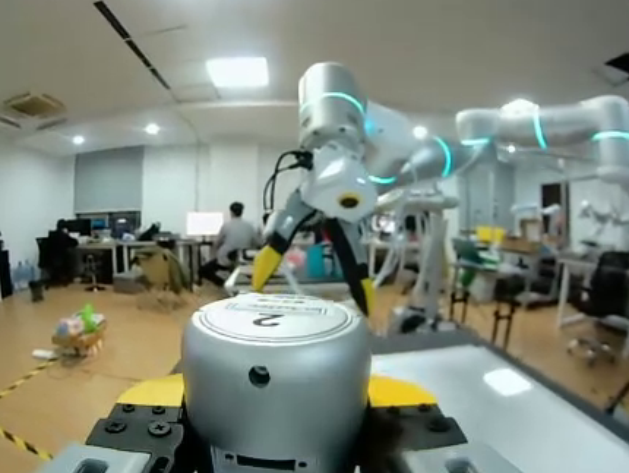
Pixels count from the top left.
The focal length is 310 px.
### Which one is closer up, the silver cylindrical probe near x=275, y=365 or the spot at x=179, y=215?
Closer: the silver cylindrical probe near x=275, y=365

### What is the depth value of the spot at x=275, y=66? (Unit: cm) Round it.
Estimated at 284 cm.

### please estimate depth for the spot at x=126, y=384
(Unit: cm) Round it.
157 cm, roughly.

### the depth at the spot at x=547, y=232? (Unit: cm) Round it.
It's roughly 397 cm from the lens.

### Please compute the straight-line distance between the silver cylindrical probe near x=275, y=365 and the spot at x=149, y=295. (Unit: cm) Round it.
Approximately 448 cm.

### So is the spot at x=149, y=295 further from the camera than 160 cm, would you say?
Yes

